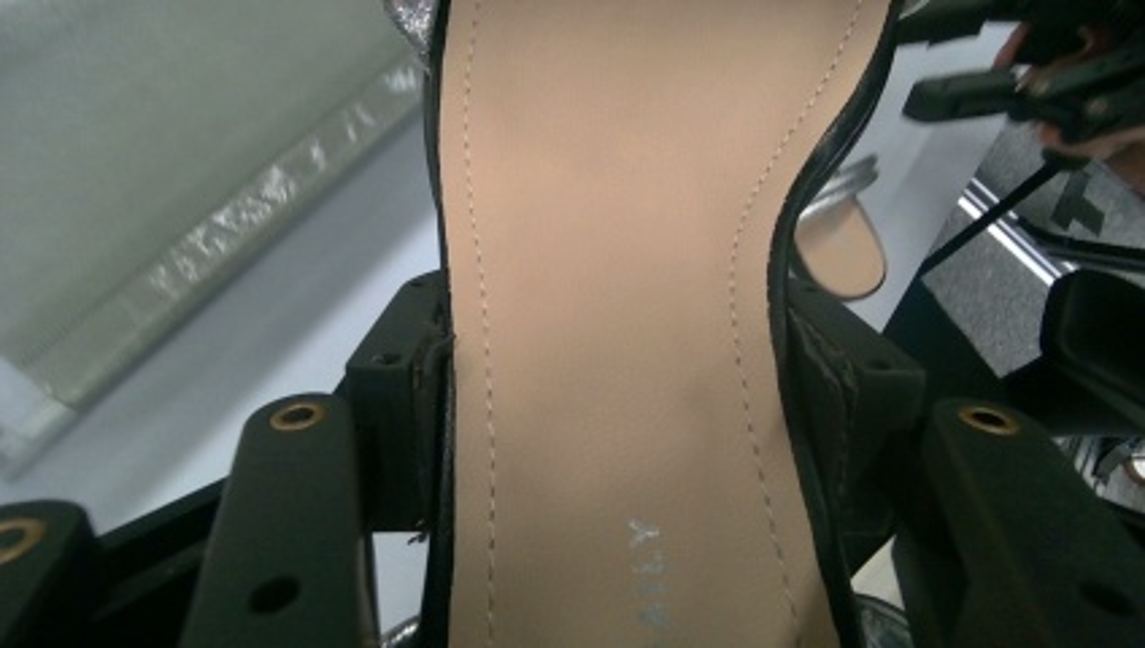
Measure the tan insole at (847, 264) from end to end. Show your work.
Actual span ≈ 4.5 cm
Edge pixels: (822, 213), (863, 295)
Apparent span = √((863 - 822)² + (295 - 213)²) = 92 px
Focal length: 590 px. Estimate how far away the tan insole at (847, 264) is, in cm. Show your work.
Distance from the camera = focal length · actual span / apparent span = 590 · 4.5 / 92 = 28.9 cm
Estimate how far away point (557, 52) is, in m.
0.087
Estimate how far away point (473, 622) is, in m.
0.072
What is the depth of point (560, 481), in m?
0.077
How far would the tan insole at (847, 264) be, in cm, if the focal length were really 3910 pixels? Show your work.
Distance from the camera = focal length · actual span / apparent span = 3910 · 4.5 / 92 = 191.2 cm
